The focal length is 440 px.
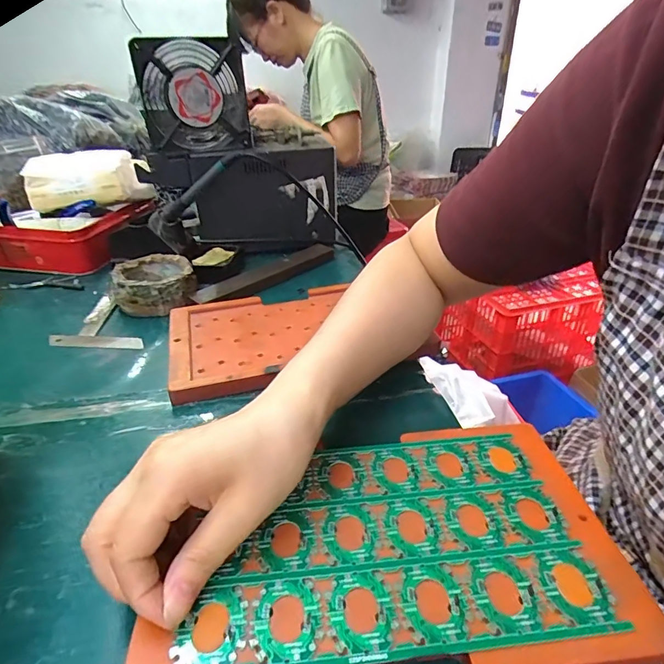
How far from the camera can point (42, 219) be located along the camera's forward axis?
22.88 inches

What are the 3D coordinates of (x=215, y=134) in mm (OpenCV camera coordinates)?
(-141, -239, 526)

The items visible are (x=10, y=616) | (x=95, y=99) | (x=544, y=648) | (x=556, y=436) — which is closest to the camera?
(x=544, y=648)

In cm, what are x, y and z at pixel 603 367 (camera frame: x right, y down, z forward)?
(15.6, 2.1, 25.1)

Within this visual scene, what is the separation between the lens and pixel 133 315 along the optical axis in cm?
46.3

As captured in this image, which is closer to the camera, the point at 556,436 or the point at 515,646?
the point at 515,646

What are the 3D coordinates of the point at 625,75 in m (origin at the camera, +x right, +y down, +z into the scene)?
(0.133, -0.116, 0.198)

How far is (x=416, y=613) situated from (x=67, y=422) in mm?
279

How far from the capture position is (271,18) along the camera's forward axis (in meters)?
1.177

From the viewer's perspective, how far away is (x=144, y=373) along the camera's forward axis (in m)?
0.378

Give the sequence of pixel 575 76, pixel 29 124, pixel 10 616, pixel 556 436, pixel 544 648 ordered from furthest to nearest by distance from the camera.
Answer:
pixel 29 124, pixel 556 436, pixel 575 76, pixel 10 616, pixel 544 648

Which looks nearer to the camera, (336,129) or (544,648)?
(544,648)

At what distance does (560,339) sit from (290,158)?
0.983 metres

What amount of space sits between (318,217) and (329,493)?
1.407 feet

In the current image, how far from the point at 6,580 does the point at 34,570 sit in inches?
0.52

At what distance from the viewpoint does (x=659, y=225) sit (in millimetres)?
203

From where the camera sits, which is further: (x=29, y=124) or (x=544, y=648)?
(x=29, y=124)

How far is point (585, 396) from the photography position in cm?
106.7

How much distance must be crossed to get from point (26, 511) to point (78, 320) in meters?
0.234

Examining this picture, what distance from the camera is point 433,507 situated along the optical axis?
249mm

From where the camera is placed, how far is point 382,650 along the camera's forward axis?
18.9 centimetres

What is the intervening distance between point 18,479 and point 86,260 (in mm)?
335

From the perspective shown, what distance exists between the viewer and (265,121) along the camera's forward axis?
49.25 inches
